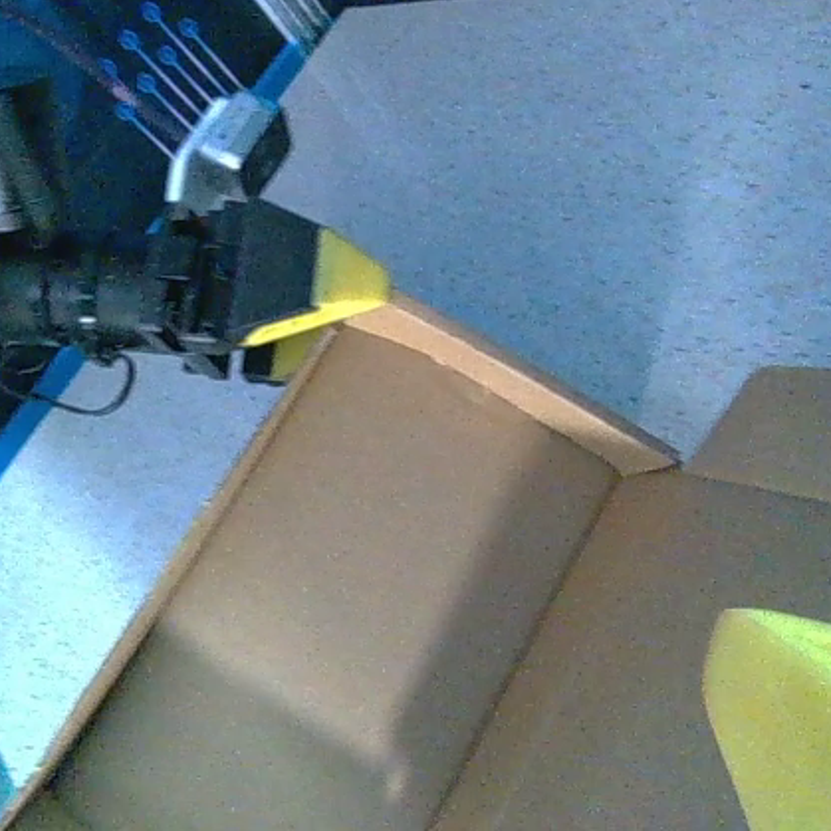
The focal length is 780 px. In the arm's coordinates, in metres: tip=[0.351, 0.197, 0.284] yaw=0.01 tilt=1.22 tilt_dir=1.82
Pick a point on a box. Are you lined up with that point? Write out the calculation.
Box: pixel (445, 597)
Going straight down, the gripper lands: below the image
Gap right in the image: about -0.082 m
Gap up in the image: about 0.100 m
Image right, in the arm's axes = (cos(yaw), sin(yaw)) = (cos(0.01), sin(0.01)) = (1.000, 0.010)
Image up, in the arm's axes = (-sin(yaw), cos(yaw)) = (-0.010, 1.000)
Move = gap right * image right + gap up * image up = -0.082 * (1.000, 0.010) + 0.100 * (-0.010, 1.000) = (-0.083, 0.099) m
New position = tip + move = (0.351, 0.197) + (-0.083, 0.099) = (0.268, 0.296) m
Length of the move = sqrt((-0.083)^2 + 0.099^2) = 0.129 m
Lined up (within 0.02 m)? 0.129 >= 0.02, so no
